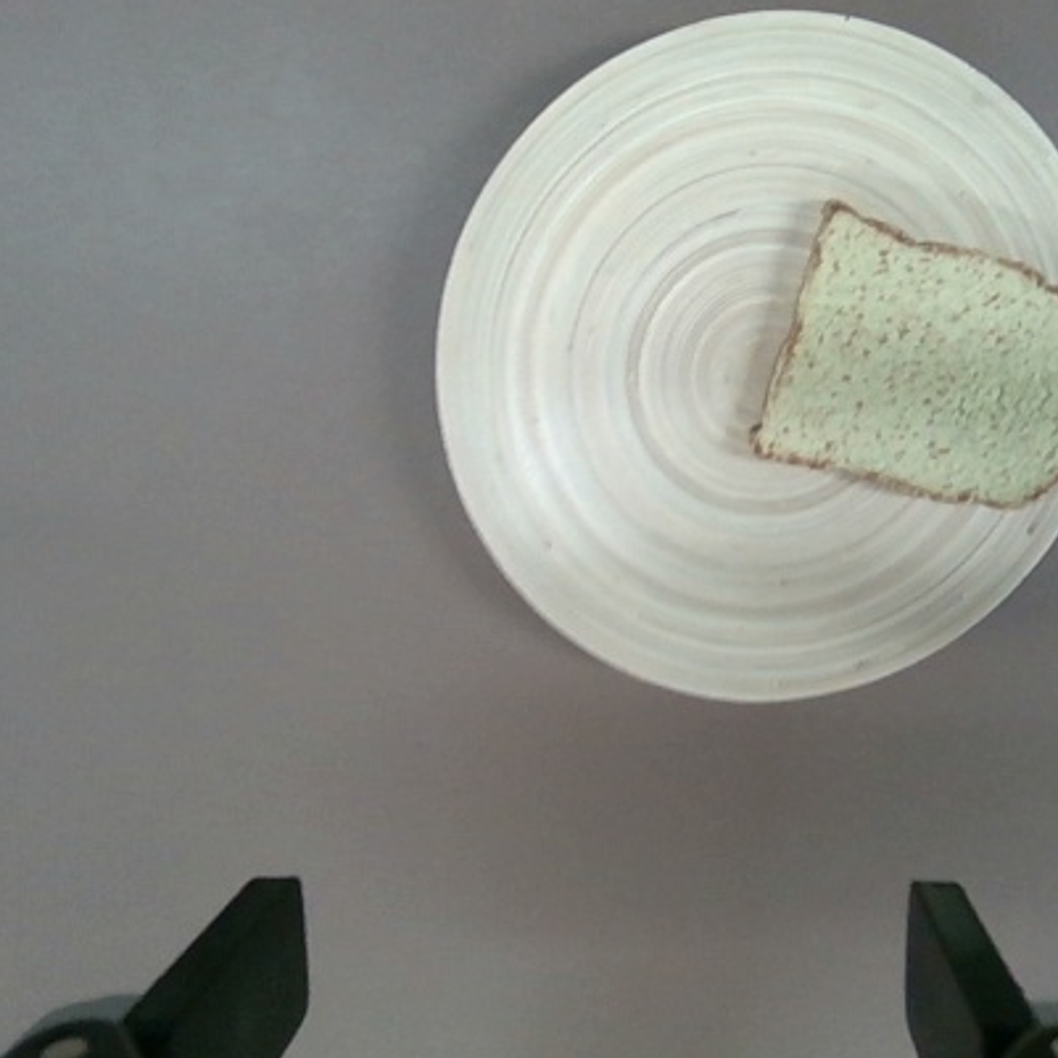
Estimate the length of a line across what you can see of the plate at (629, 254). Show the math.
Actual size ≈ 30.2 cm
Edges: (763, 701), (782, 12)
Size in pixels = sqrt((782 - 763)^2 + (701 - 12)^2) = 689 px
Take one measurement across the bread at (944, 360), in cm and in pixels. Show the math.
Actual size ≈ 10.9 cm
Edges: (904, 489), (980, 250)
Size in pixels = sqrt((980 - 904)^2 + (489 - 250)^2) = 251 px
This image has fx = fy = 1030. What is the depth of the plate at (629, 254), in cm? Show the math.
Distance from the camera = focal length * actual size / size in pixels = 1030 * 30.2 / 689 = 45.1 cm
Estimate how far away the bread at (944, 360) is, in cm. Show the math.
Distance from the camera = focal length * actual size / size in pixels = 1030 * 10.9 / 251 = 44.7 cm
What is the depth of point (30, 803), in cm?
50.9
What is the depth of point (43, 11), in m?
0.418
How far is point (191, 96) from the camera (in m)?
0.433
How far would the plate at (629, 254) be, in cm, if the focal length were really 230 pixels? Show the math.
Distance from the camera = focal length * actual size / size in pixels = 230 * 30.2 / 689 = 10.1 cm
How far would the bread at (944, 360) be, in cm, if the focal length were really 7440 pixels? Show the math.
Distance from the camera = focal length * actual size / size in pixels = 7440 * 10.9 / 251 = 323.1 cm
